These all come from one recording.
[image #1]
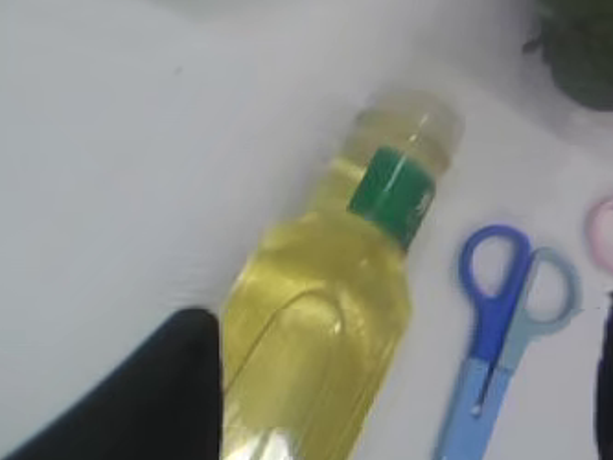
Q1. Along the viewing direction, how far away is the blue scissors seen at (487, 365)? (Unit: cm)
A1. 35.0 cm

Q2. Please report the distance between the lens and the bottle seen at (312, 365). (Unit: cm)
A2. 29.0 cm

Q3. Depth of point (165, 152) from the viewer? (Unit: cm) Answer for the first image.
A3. 35.9 cm

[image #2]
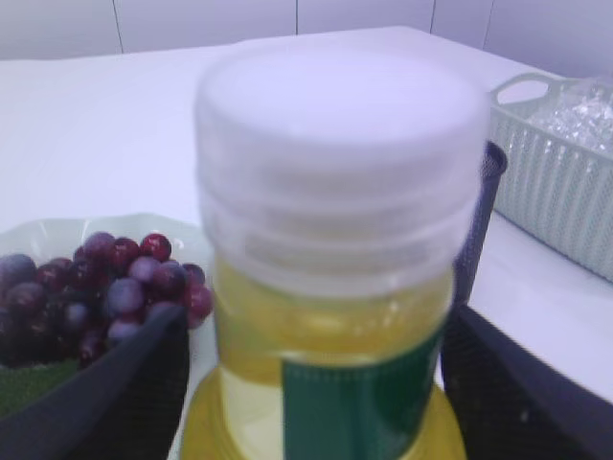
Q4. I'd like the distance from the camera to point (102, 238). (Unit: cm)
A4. 27.2 cm

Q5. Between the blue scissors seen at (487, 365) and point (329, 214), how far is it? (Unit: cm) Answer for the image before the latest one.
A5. 9.2 cm

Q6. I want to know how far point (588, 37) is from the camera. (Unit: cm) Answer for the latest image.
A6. 80.3 cm

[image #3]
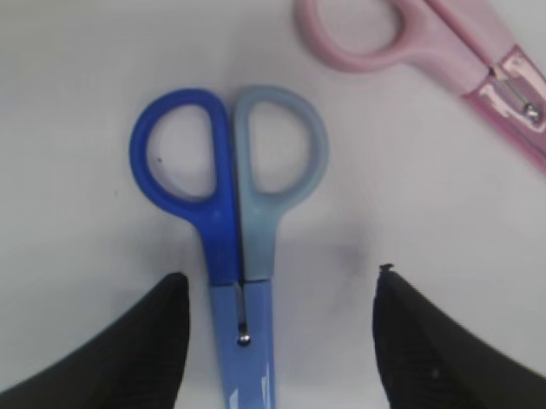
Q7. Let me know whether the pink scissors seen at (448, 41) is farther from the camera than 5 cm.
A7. Yep

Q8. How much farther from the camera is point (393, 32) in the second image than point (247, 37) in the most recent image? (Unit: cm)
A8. 93.8 cm

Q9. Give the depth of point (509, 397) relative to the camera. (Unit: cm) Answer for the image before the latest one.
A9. 8.4 cm

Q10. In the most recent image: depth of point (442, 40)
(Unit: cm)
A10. 10.9 cm

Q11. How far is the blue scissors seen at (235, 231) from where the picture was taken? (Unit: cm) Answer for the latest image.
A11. 12.0 cm

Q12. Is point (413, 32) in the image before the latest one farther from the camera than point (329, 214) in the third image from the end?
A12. Yep

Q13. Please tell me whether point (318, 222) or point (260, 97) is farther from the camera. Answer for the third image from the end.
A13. Point (260, 97)

